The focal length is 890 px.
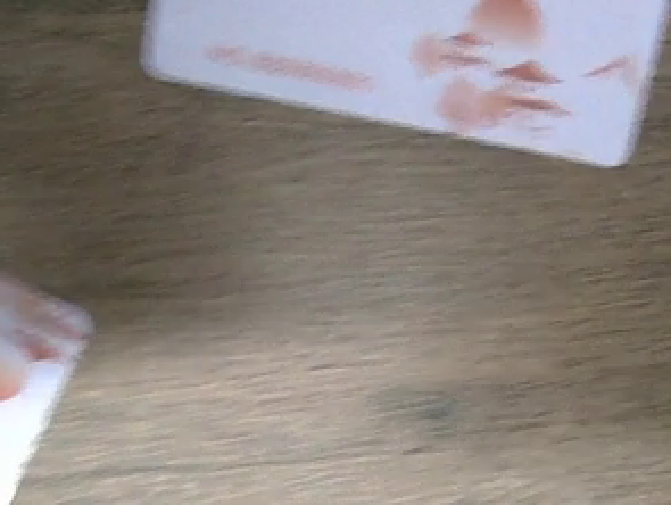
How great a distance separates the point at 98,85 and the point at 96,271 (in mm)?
29

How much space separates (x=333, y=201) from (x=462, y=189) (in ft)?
0.076

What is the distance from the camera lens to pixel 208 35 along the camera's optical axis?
143mm

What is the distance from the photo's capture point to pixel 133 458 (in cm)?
15.1

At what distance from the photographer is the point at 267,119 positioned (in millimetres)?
148

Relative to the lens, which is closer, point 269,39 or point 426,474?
point 269,39

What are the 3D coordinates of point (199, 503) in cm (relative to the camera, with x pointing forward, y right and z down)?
(15.6, -2.5, 4.5)

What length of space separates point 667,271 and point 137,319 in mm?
99

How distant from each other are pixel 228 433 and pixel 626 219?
82 mm

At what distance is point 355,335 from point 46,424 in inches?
2.19

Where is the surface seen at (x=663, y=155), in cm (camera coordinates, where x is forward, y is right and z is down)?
(16.7, 5.9, -1.7)

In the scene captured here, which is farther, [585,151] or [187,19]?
[585,151]

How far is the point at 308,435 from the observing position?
0.521 ft

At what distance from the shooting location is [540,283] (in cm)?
16.6

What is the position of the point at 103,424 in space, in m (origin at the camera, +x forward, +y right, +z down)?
(0.149, -0.040, 0.029)

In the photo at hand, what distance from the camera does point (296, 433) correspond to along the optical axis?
15.8 cm

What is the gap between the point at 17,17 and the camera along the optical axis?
136 mm

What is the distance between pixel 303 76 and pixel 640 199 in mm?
67

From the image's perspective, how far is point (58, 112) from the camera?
0.139 meters

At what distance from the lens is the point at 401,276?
0.520ft
